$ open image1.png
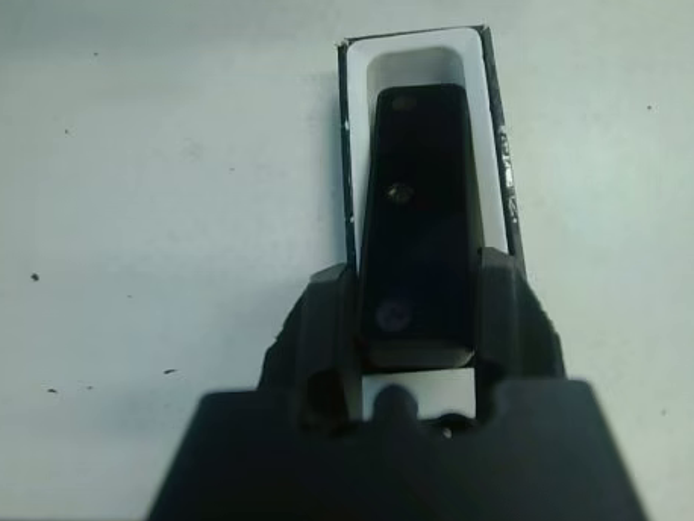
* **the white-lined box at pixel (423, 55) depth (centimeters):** 14.2
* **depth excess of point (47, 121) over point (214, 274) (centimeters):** 2.8
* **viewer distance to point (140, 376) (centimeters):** 15.1
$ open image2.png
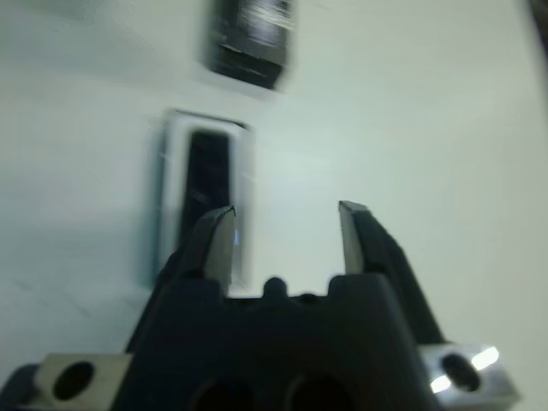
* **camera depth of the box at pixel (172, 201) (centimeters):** 15.6
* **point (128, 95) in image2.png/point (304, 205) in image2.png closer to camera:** point (128, 95) in image2.png
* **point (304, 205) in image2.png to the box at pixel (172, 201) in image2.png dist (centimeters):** 10.2
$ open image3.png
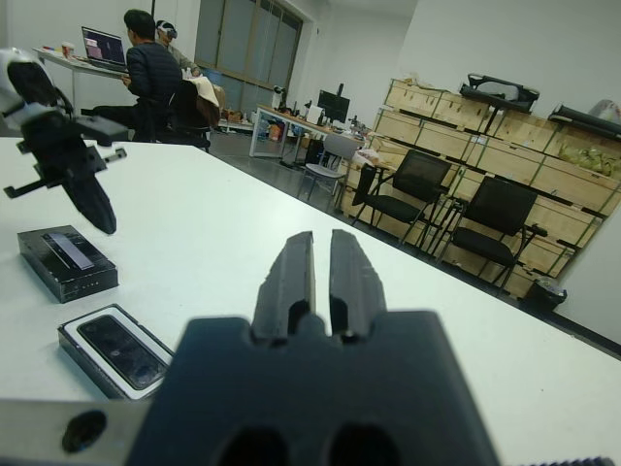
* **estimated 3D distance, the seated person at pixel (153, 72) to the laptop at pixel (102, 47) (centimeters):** 82.8
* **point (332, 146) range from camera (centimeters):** 297.1
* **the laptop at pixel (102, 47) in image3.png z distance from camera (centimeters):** 218.3
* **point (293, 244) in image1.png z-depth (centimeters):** 15.6
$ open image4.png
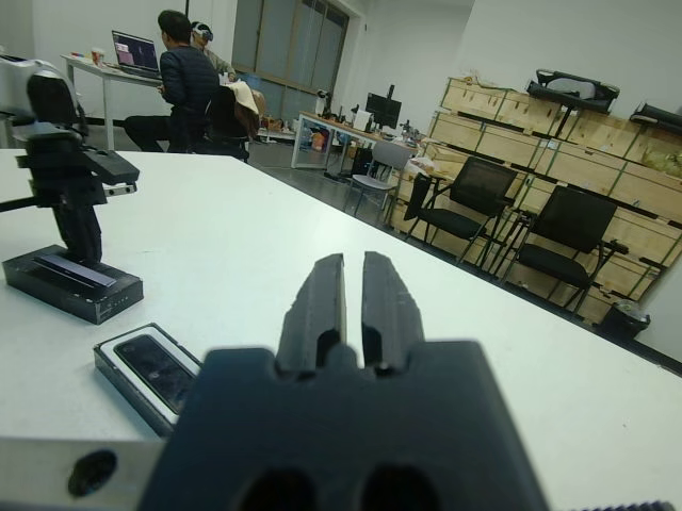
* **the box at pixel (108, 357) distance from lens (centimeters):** 24.0
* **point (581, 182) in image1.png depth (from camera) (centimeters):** 14.8
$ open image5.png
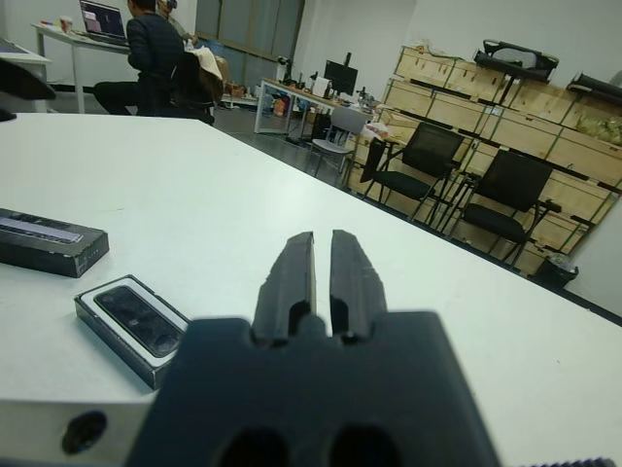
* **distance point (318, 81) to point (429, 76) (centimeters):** 147.0
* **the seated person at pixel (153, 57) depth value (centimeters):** 181.9
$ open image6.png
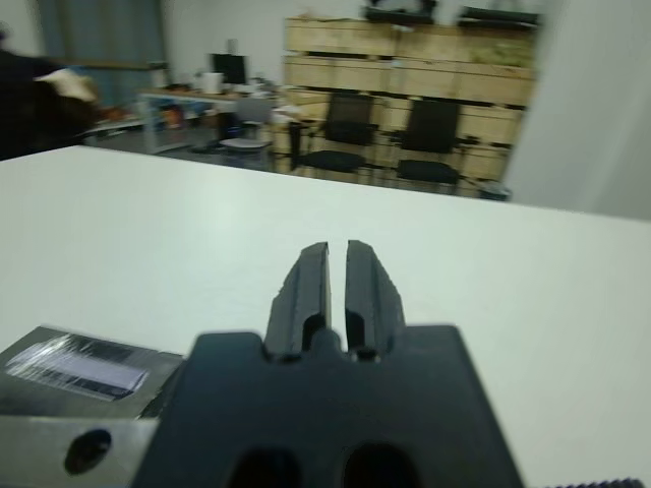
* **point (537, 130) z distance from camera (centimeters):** 229.5
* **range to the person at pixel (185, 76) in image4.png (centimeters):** 187.2
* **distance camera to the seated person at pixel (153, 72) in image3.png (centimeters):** 184.5
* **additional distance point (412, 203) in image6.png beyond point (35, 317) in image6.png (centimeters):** 31.4
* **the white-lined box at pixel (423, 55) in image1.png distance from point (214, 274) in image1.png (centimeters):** 9.8
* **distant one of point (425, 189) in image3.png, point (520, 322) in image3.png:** point (425, 189) in image3.png
